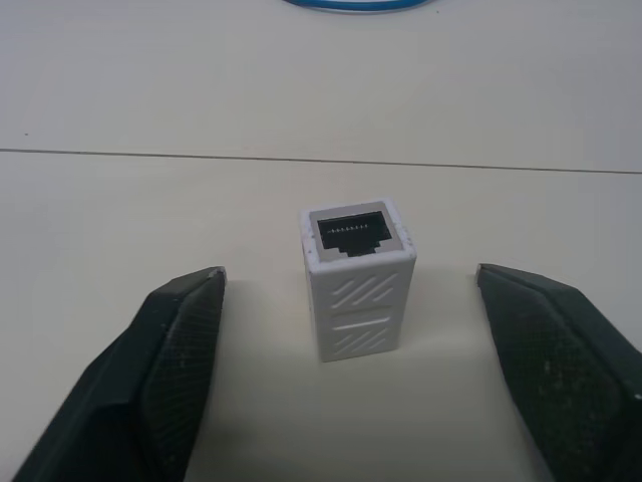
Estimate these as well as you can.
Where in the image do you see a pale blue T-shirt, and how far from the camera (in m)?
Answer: There isn't a pale blue T-shirt in this view.
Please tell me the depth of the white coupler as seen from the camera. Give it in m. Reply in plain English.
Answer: I'd say 0.080m.
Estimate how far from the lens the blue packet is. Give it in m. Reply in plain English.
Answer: I can't answer that: there isn't a blue packet in the photo.
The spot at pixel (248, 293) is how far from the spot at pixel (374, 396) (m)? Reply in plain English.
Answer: Looks like 0.041m.
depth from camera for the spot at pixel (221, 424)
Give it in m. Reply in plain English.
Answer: It's roughly 0.085m from the lens.
